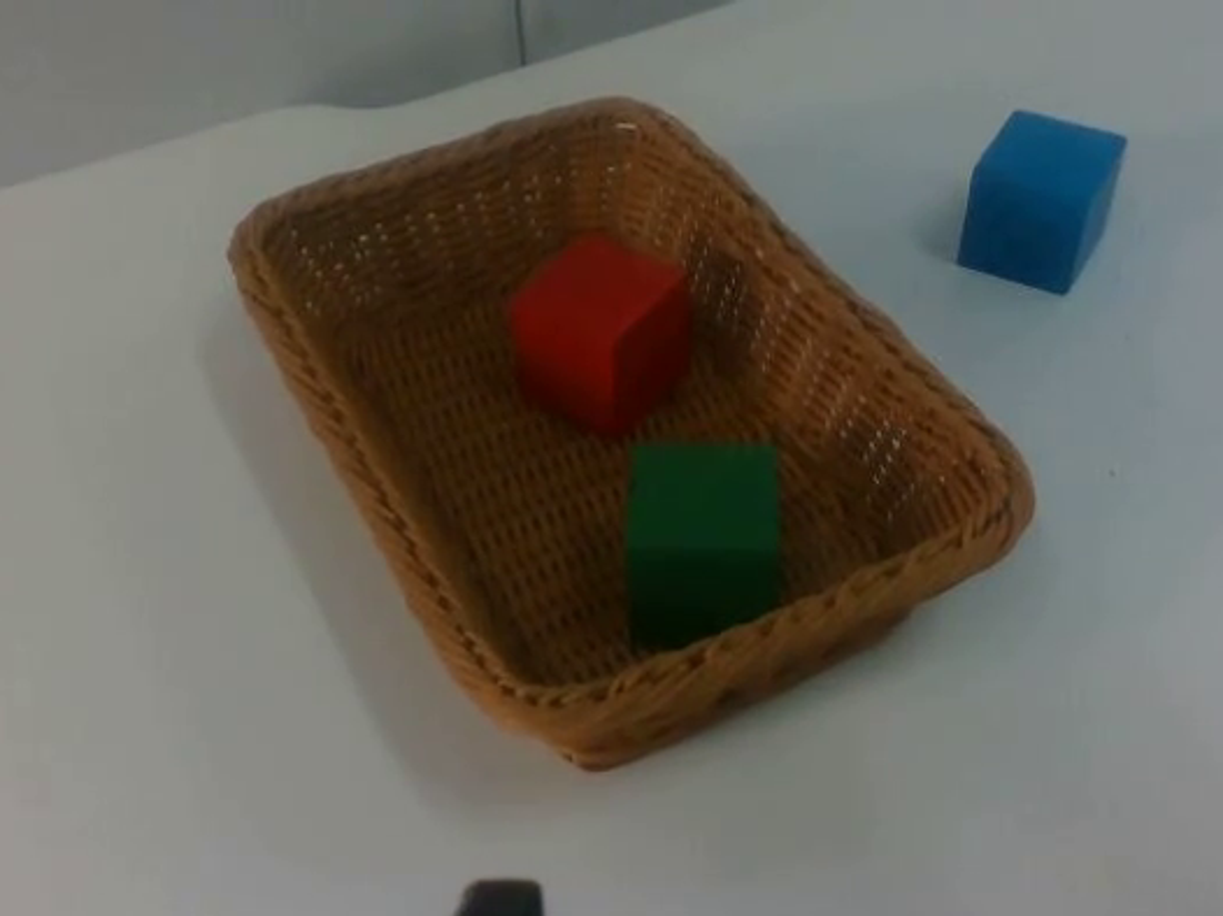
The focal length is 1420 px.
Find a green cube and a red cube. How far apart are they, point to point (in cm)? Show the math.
Green cube: at (705, 538), depth: about 44.4 cm
Red cube: at (598, 331), depth: about 51.6 cm
Offset across the image: about 8.4 cm
Depth offset = 51.6 - 44.4 = 7.2 cm
Total distance = sqrt(offset across the image^2 + depth offset^2) = sqrt(8.4^2 + 7.2^2) = 11.1 cm
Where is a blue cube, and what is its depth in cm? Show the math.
Location: (1042, 201)
Edge pixels: (1015, 283), (1061, 120)
Size in the image = sqrt((1061 - 1015)^2 + (283 - 120)^2) = 169 px
Physical size: about 6.9 cm
Depth = focal length * physical size / size in the image = 1420 * 6.9 / 169 = 58.0 cm
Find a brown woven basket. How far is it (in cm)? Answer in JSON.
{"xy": [759, 673], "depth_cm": 44.2}
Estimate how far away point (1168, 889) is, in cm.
43.1
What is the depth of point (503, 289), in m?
0.614
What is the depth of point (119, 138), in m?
0.709
